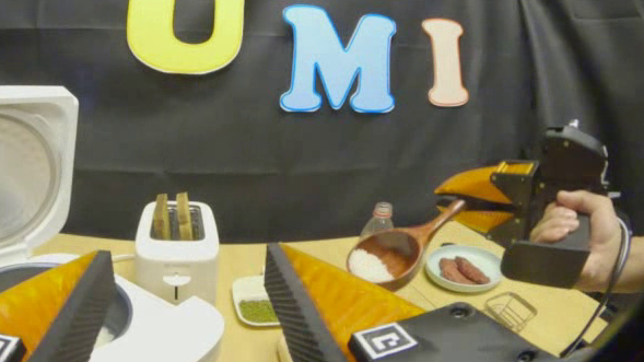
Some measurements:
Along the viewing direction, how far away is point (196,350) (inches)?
Close to 10.8 in.
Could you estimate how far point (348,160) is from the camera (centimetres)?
Around 102.1 cm.
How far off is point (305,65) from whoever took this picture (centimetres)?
Roughly 88.8 cm.
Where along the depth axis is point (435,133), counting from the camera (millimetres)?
Depth: 1111 mm.
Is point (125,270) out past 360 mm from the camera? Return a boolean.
True
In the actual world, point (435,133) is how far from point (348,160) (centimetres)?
It comes to 33.0 cm.
